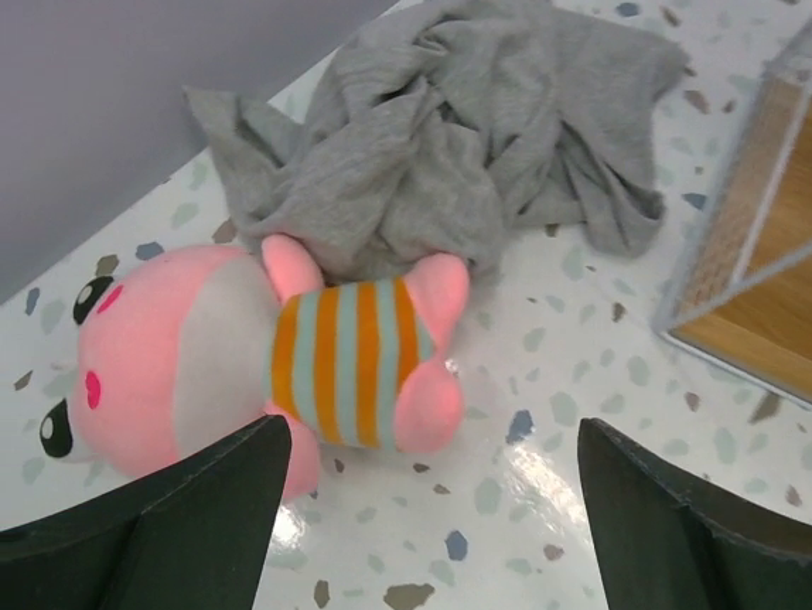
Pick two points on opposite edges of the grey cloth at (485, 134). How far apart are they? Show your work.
Actual size ≈ 26.2 cm
Edges: (211, 151), (651, 124)
Size in pixels = √((651 - 211)² + (151 - 124)²) = 441 px
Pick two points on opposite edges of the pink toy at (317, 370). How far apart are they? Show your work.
Actual size ≈ 16.5 cm
Edges: (78, 343), (459, 387)
Size in pixels = √((459 - 78)² + (387 - 343)²) = 384 px
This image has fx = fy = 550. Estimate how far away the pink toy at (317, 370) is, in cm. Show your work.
Distance = focal length · actual size / size in pixels = 550 · 16.5 / 384 = 23.6 cm
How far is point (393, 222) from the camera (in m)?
0.271
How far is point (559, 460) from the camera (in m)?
0.311
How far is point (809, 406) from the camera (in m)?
0.324
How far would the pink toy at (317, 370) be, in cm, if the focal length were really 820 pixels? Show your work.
Distance = focal length · actual size / size in pixels = 820 · 16.5 / 384 = 35.2 cm
